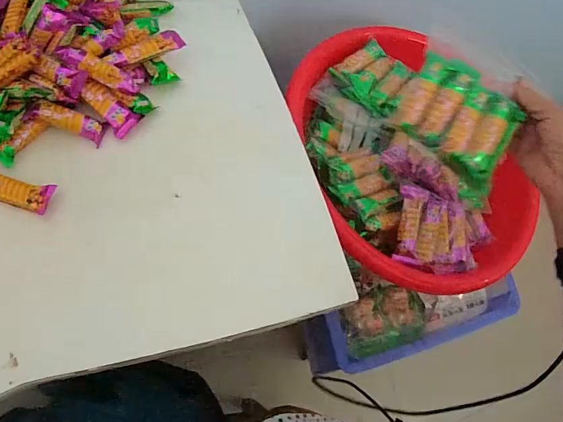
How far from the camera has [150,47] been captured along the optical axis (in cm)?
39.4

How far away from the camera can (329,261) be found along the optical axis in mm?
372

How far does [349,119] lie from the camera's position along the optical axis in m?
0.529

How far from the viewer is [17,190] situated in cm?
32.4

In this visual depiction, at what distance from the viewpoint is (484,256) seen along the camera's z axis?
1.610 ft

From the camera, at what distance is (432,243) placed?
46.7 cm

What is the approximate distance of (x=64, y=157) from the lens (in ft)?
1.196

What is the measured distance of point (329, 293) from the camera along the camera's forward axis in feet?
1.185
